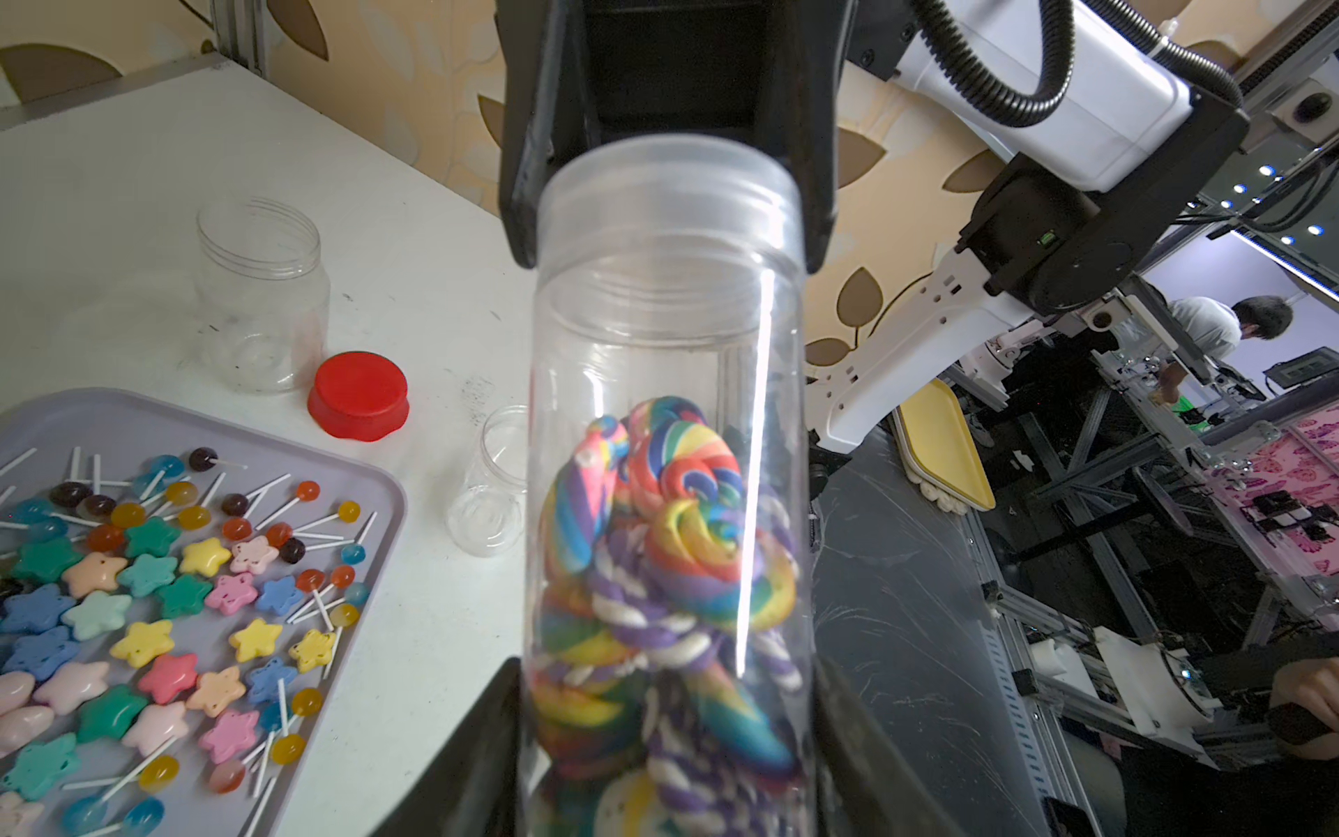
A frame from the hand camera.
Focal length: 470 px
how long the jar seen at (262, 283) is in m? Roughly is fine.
0.14 metres
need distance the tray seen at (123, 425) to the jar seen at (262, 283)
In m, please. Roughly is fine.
0.14 metres
